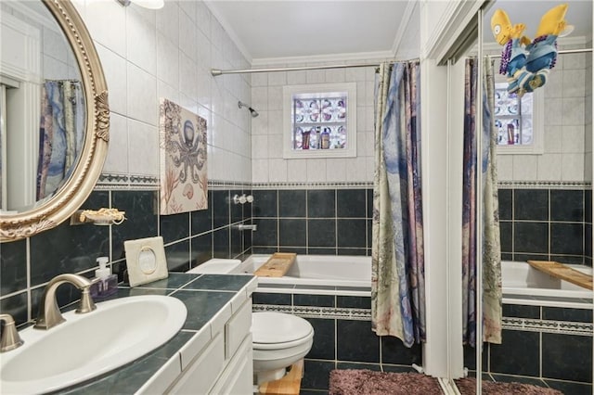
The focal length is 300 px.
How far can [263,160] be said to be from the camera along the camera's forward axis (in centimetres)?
332

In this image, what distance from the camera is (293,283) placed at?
2203 millimetres

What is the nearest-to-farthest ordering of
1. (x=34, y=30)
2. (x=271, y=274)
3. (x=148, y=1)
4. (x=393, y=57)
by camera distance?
(x=34, y=30) → (x=148, y=1) → (x=271, y=274) → (x=393, y=57)

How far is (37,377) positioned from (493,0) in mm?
1903

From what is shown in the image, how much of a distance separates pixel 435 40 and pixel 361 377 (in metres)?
2.05

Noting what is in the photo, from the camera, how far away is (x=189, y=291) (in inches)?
44.7

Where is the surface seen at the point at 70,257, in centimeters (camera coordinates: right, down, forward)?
(-77, 20, 103)

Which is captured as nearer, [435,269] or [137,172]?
[137,172]

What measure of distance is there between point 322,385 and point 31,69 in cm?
215

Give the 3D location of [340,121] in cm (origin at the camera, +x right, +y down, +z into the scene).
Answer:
(47, -82, 326)

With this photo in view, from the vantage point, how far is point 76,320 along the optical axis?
2.84 ft

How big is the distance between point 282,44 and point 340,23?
63cm

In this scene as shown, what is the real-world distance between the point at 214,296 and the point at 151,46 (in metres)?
1.27

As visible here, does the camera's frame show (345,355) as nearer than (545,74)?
No

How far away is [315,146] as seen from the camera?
3.28m

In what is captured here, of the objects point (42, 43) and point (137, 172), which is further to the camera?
point (137, 172)

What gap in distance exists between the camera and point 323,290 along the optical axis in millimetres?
2062

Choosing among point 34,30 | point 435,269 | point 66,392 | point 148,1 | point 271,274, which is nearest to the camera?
point 66,392

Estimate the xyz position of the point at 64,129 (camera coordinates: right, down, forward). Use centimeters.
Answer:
(-76, -22, 99)

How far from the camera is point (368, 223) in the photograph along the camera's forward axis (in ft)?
10.3

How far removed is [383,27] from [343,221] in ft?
6.07

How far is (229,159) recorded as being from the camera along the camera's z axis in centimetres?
261

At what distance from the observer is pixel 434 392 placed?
1742 mm
